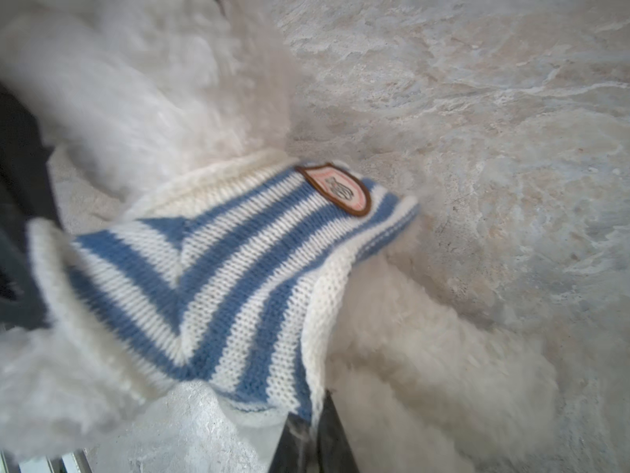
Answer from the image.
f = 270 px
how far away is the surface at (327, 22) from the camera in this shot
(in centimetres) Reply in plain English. I'd estimate 39.8 centimetres.
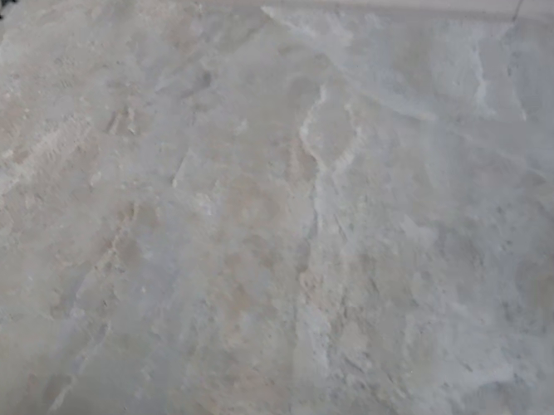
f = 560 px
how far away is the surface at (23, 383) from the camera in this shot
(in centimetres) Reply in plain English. I'd estimate 21.1 centimetres.
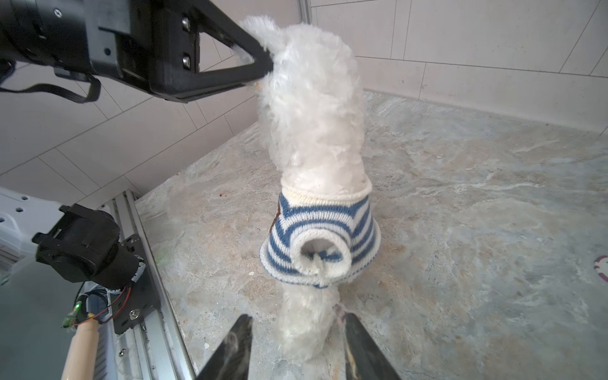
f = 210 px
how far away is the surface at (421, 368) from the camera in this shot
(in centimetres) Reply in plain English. I'd estimate 23.6 centimetres.
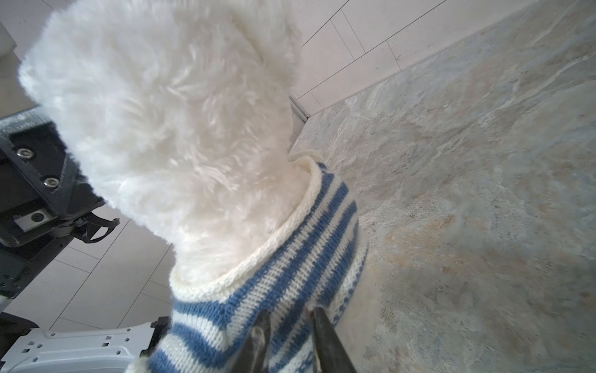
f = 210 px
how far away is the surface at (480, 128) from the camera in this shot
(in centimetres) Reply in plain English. I'd estimate 30.3 centimetres.
